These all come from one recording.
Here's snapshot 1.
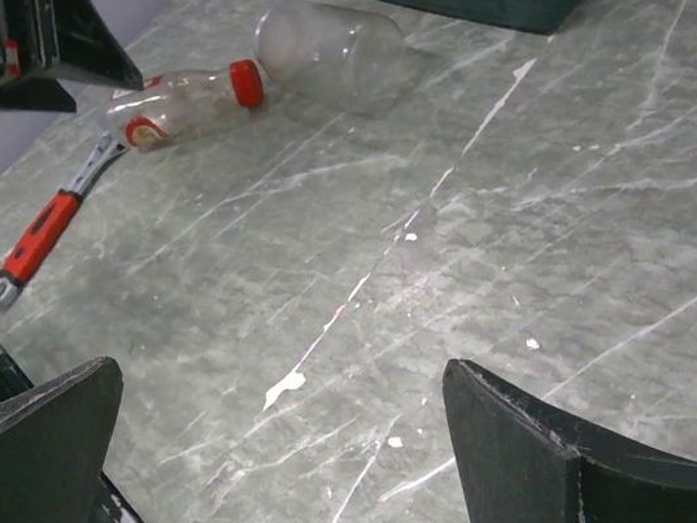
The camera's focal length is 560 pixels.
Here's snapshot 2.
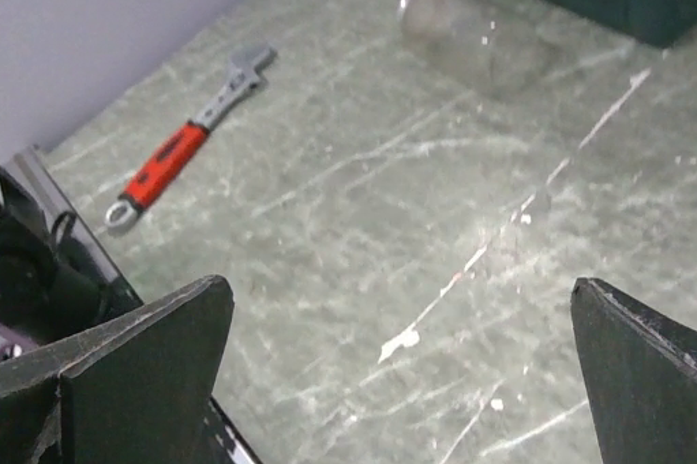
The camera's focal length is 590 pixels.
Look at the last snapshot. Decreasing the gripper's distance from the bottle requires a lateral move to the right.
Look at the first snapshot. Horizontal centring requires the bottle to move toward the right.
